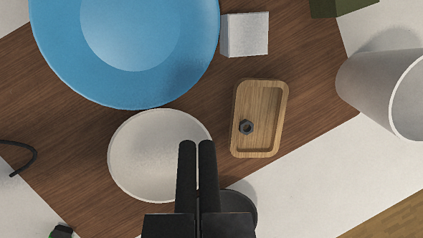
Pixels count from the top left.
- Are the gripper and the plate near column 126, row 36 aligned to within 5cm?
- No
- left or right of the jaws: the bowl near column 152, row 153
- Left for the bowl near column 152, row 153.
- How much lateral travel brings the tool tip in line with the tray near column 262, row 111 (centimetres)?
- It comes to 8.0cm to the right.
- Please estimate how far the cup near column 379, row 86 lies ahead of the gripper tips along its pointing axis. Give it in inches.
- 3.6in in the pointing direction.
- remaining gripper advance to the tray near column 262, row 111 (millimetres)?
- About 135mm, forward only.
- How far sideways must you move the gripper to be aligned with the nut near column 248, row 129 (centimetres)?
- About 6.3cm to the right, I think.
